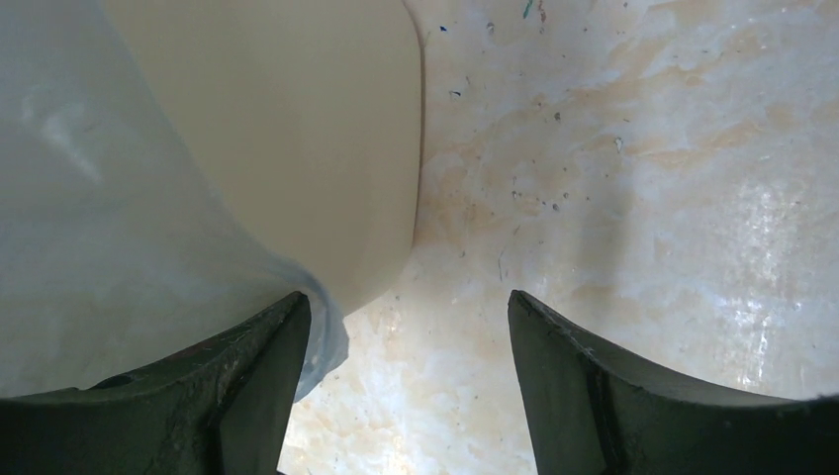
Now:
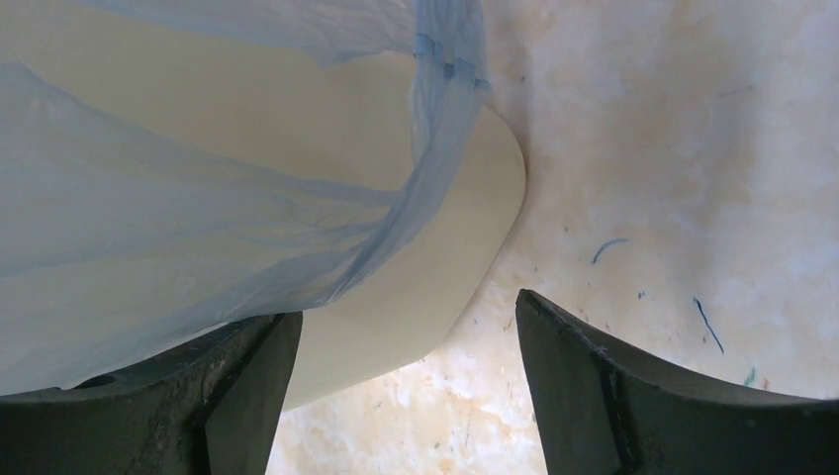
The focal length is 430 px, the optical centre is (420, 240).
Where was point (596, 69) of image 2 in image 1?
out of view
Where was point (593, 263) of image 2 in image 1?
out of view
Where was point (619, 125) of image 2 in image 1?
out of view
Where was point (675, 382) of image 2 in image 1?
on the gripper
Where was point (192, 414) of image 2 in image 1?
on the gripper
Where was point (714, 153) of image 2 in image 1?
out of view
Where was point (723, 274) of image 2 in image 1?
out of view
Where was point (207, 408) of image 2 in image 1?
on the gripper
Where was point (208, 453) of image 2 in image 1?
on the gripper
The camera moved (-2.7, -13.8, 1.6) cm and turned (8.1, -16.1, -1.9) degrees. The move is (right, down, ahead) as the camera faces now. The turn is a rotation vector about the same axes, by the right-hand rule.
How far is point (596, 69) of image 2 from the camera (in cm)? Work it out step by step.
Match in image 1: out of view, so can't triangulate
Depth by eye: about 21.8 cm
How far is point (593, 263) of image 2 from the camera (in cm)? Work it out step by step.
Match in image 1: out of view, so can't triangulate
Depth by eye: about 22.0 cm
